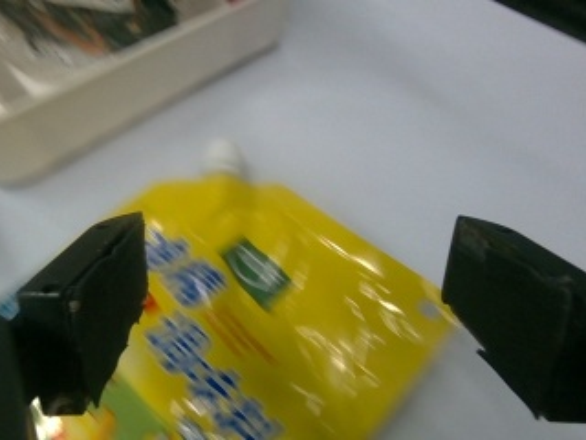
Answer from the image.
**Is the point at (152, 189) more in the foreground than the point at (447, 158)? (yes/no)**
yes

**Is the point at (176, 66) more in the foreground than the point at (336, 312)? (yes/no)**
no

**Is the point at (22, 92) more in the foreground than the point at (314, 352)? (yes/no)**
no

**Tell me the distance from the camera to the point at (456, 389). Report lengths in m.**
about 0.171 metres

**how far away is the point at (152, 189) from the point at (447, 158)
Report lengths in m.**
about 0.168 metres

